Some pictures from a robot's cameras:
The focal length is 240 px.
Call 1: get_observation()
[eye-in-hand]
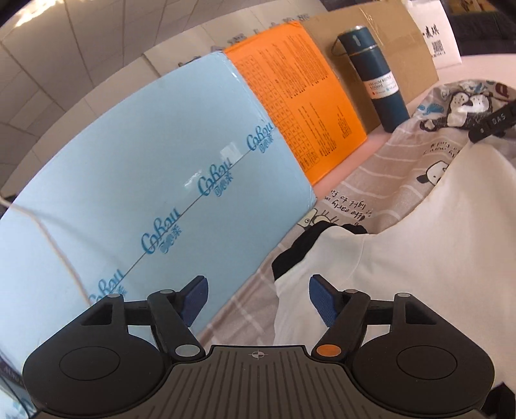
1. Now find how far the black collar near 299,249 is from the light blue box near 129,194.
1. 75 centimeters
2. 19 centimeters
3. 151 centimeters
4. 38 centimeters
2.
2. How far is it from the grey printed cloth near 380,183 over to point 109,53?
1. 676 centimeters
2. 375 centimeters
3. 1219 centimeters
2.
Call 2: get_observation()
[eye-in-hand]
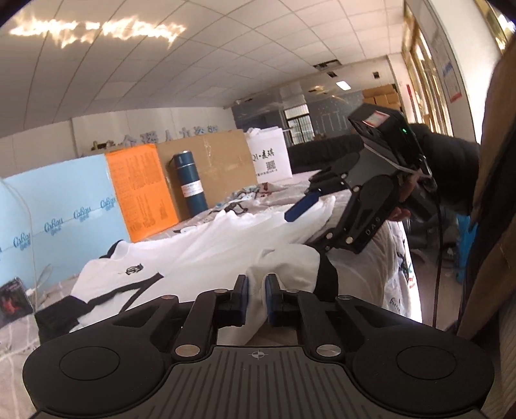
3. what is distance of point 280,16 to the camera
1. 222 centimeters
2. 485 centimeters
1.
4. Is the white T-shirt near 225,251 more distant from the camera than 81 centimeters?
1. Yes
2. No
2.
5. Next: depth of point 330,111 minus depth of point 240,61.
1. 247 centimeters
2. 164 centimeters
1.
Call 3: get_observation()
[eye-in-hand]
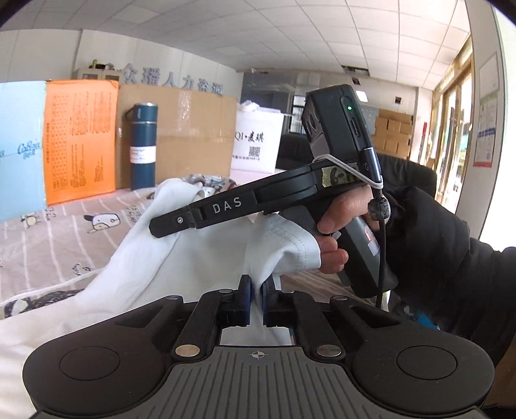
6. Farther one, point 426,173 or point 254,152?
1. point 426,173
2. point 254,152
1.
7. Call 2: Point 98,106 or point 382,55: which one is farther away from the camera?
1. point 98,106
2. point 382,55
2.
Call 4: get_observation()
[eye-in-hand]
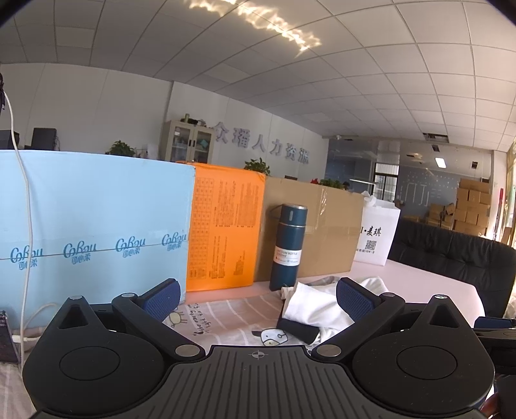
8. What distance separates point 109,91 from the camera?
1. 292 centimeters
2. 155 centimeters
1.
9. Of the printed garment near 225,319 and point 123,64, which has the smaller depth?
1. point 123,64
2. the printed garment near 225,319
2.
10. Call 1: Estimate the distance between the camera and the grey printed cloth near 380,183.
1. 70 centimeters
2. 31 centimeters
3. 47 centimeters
2.
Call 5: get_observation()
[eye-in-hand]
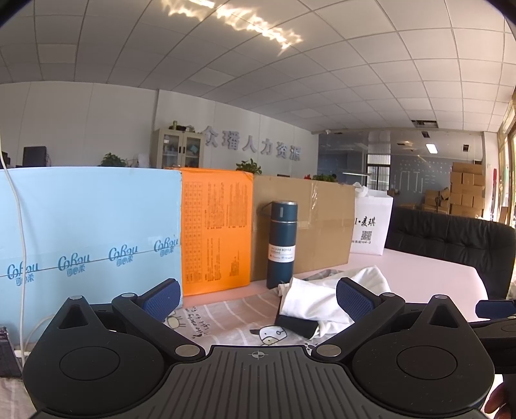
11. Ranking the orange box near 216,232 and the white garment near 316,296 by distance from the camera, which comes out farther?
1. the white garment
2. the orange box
2.
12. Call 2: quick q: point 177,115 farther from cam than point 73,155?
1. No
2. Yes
2.
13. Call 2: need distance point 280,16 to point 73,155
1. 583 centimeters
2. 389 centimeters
2.
